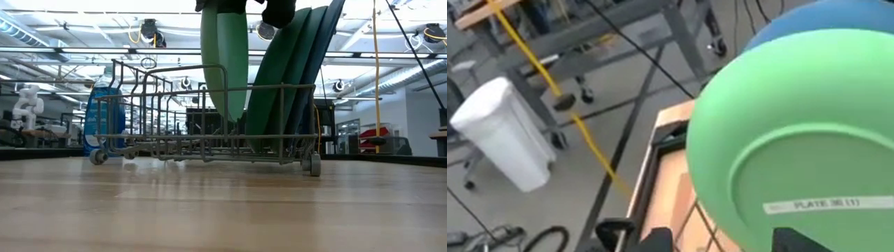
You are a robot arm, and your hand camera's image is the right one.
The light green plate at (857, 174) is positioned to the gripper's right.
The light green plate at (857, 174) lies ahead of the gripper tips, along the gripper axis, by 0.186 metres.
